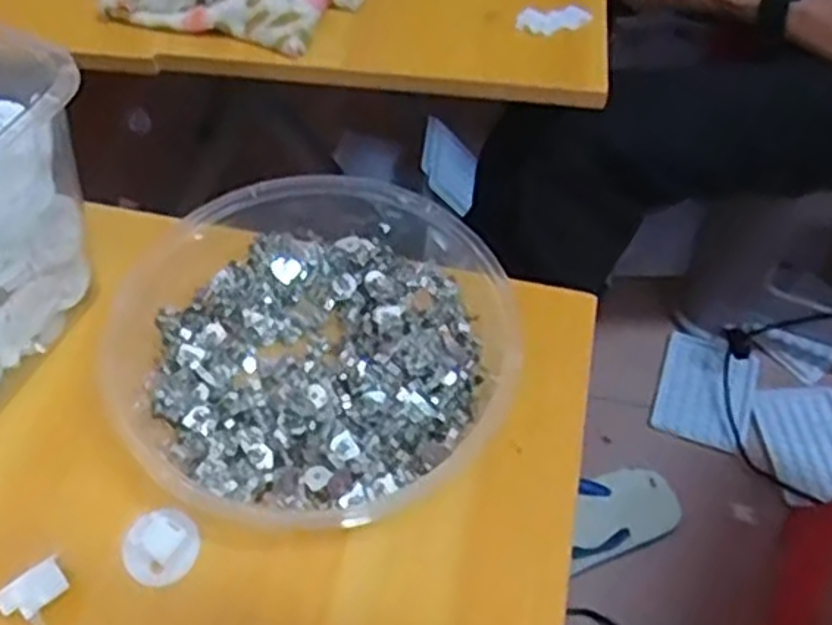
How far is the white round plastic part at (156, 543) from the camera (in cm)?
37.8
